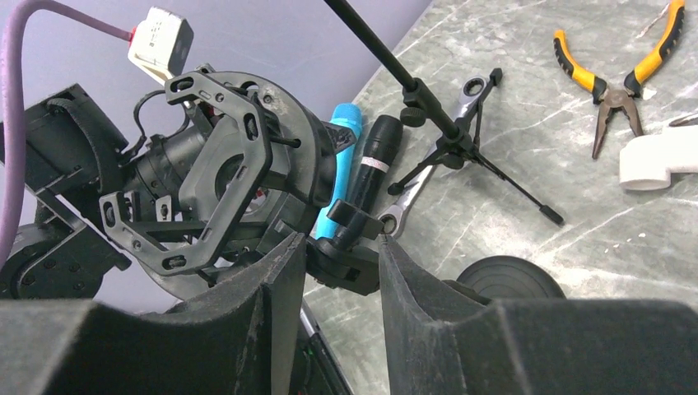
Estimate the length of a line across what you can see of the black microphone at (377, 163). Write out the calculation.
Real span ~ 3.7 cm
Opposite edges: (362, 157), (388, 168)
Span in the image = sqrt((388 - 362)**2 + (168 - 157)**2) = 28 px
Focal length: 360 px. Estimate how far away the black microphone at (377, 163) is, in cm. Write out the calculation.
Distance = focal length * real span / span in the image = 360 * 3.7 / 28 = 47.6 cm
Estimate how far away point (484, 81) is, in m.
0.431
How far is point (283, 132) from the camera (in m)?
0.154
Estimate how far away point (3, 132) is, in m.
0.222
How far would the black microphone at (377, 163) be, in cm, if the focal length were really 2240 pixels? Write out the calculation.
Distance = focal length * real span / span in the image = 2240 * 3.7 / 28 = 296.0 cm
